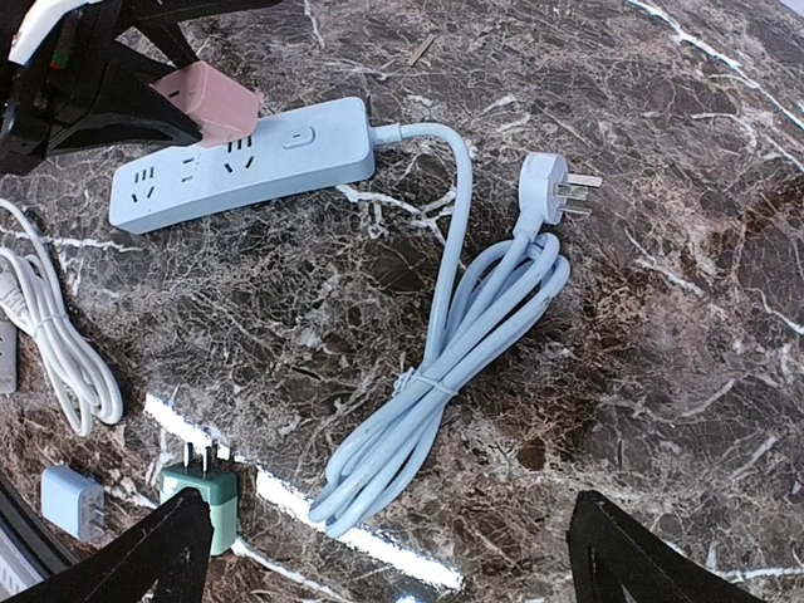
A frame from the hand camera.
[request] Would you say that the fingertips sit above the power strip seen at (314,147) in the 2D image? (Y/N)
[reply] N
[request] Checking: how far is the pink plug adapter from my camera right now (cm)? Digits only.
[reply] 18.1
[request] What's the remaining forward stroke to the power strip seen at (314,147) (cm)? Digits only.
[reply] 16.9
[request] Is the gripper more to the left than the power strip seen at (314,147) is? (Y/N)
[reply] N
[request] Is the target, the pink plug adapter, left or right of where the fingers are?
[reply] left
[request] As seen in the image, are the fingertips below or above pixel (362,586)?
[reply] above
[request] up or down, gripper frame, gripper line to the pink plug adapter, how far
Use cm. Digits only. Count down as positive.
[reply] -9.2
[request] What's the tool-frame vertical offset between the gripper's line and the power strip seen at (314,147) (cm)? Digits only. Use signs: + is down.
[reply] -6.8
